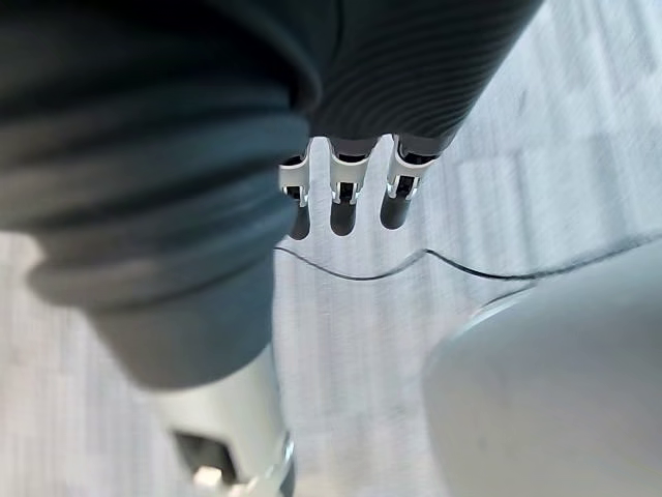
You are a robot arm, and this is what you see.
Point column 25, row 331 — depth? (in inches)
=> 42.2 in
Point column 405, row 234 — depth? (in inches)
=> 23.0 in
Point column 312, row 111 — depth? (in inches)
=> 2.9 in
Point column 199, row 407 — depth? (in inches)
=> 2.6 in
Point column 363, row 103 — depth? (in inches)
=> 3.2 in
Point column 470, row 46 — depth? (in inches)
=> 2.7 in
